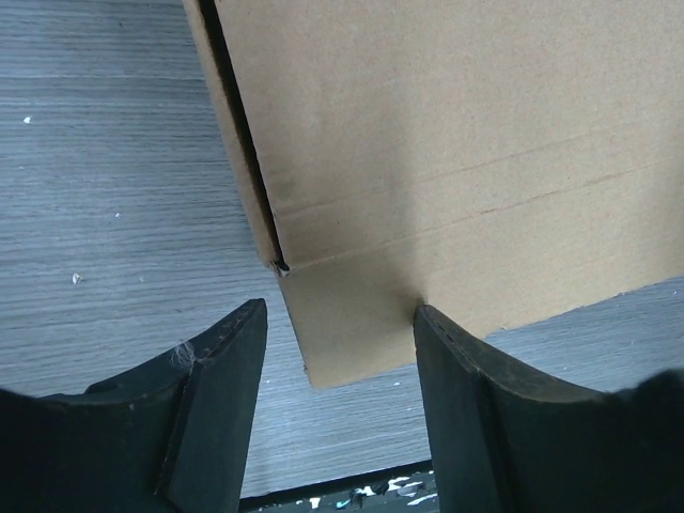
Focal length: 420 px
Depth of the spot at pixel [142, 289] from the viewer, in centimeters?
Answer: Maybe 18.9 centimeters.
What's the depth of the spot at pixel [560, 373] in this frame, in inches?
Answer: About 11.2 inches from the camera.
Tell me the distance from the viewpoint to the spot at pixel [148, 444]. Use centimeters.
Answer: Roughly 6.1 centimeters from the viewpoint.
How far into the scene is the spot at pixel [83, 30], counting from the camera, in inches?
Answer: Depth: 5.9 inches.
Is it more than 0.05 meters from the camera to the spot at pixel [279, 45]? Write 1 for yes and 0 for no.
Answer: 1
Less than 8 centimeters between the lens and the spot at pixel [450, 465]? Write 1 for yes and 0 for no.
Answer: 0
